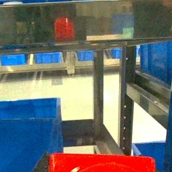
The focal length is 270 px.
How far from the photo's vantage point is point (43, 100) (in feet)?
3.647

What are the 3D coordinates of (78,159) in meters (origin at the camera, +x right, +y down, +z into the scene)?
(-0.002, 0.021, 0.075)

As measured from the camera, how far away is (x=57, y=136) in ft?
1.867

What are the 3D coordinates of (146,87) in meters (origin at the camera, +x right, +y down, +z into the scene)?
(0.206, 0.007, 0.957)

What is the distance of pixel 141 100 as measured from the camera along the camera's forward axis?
84.5cm

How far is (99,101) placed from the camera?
109.2 cm

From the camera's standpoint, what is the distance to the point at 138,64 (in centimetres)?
113.3

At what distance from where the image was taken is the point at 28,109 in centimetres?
109.9

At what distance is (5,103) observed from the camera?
1.098 metres

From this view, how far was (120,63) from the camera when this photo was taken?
1029 mm

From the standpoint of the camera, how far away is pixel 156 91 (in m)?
0.863

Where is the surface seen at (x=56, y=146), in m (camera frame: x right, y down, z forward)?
(-0.057, 0.118, 0.518)
